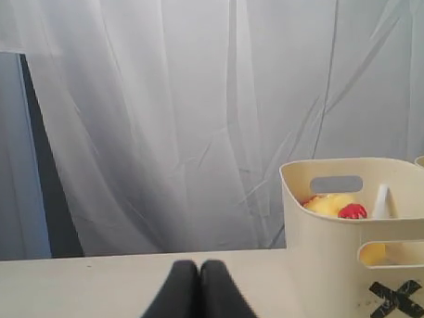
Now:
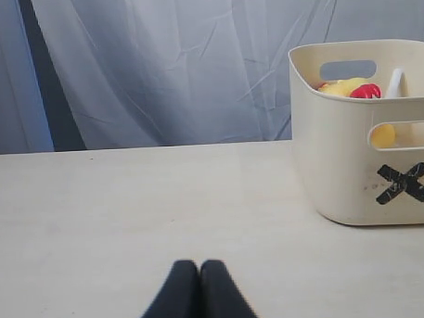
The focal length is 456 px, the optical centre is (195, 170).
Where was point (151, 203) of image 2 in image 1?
hidden
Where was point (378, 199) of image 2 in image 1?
[372, 316]
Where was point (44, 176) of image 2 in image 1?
[41, 285]
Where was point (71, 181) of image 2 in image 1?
[68, 290]
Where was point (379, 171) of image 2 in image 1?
[370, 288]
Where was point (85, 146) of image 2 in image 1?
[83, 252]
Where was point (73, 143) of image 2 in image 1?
[71, 247]
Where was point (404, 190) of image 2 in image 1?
[396, 307]
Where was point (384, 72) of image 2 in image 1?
[370, 187]
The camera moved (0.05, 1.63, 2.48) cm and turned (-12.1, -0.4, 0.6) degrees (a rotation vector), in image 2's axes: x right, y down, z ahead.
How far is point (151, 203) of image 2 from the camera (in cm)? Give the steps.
Same point in image 1: hidden, so can't triangulate
Depth ≈ 55.5 cm
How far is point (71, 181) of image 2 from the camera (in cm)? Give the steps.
Same point in image 1: (68, 290)
Lens distortion: small
Without the rotation = (68, 290) rotated by (12.1, 0.4, -0.6) degrees = (76, 192)
Disparity in y = 192 - 181 = 11 px
Pixels from centre = 192 - 170 = 22 px
Depth = (focal length × move down - pixels from centre × move ahead) / disparity = (456 × 1.63 - 22 × 2.48) / 11 = (743.28 - 54.56) / 11 = 688.72 / 11 = 62.6 cm
